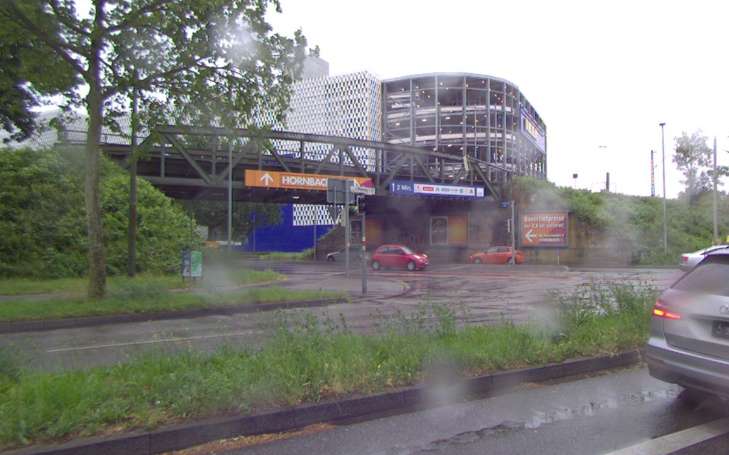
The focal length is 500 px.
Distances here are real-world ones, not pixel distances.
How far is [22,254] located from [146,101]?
11.4 m

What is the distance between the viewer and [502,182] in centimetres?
4202

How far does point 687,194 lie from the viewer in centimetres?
4498

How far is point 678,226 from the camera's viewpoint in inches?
1636

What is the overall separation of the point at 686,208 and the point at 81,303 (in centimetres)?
5057

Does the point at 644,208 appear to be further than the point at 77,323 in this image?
Yes

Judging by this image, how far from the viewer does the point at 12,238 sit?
21212 millimetres

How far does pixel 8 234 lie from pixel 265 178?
14.6 metres

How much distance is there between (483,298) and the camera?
514 inches

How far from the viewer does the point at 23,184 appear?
25.0 metres

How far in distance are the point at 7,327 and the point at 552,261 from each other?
28692 mm

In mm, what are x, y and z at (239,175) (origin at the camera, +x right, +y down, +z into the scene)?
(-8338, -3346, 34539)

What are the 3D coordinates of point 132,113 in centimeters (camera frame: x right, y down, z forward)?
(-750, -359, 1697)

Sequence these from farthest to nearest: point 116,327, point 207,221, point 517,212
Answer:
point 207,221 → point 517,212 → point 116,327

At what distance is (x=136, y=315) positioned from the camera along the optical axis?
10.9 meters

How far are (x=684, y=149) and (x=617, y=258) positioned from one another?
17.1m

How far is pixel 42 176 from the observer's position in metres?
25.6

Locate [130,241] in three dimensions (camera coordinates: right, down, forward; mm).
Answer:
(-9169, 528, 20482)

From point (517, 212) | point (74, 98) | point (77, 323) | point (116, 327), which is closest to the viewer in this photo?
point (77, 323)

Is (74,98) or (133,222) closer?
(74,98)

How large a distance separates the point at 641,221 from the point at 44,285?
130ft

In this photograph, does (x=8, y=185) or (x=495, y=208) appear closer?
(x=8, y=185)

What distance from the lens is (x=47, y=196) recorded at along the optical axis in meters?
23.7
